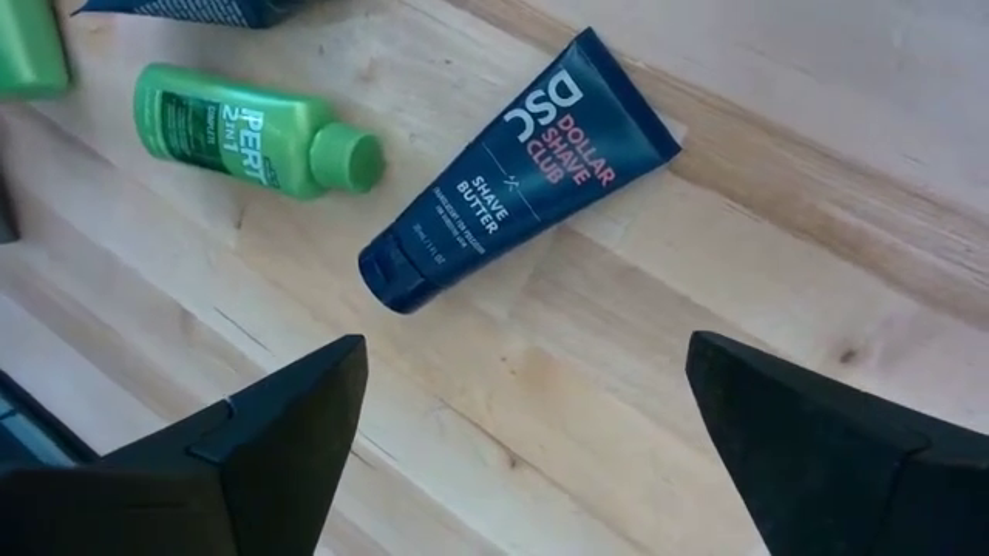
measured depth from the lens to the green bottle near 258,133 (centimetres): 17.1
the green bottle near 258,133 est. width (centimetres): 3.2
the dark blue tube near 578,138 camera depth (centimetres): 15.1
